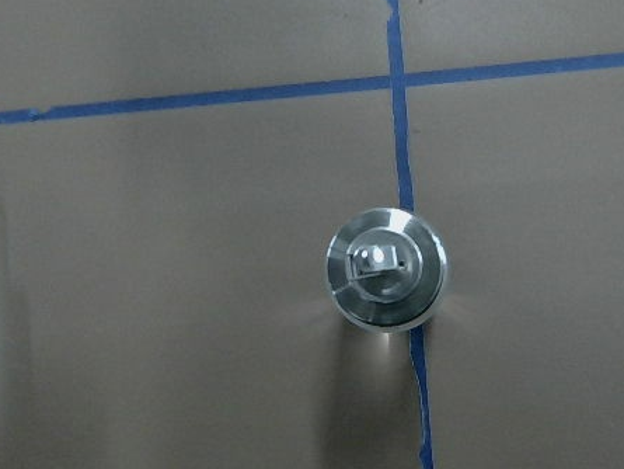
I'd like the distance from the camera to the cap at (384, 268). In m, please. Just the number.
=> 0.272
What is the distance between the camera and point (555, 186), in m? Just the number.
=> 0.435
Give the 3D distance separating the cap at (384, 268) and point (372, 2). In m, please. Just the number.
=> 0.266
